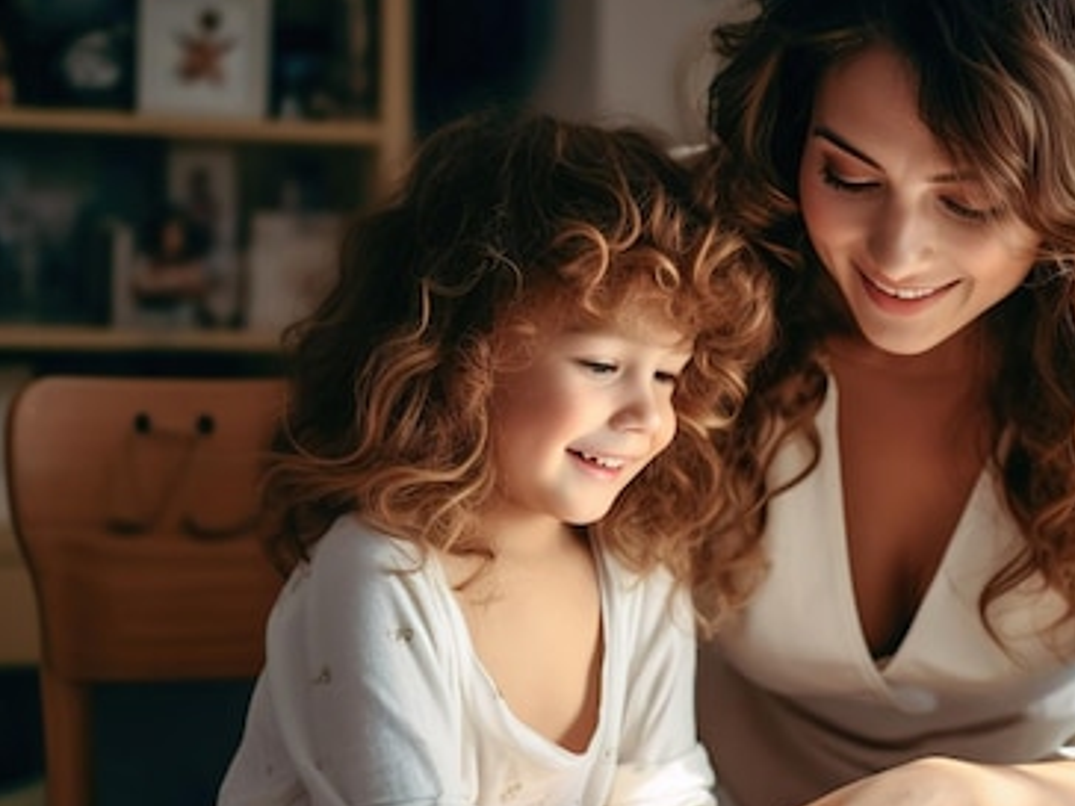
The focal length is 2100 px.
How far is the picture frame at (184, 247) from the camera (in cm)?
358.6
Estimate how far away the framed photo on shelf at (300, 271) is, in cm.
359.8
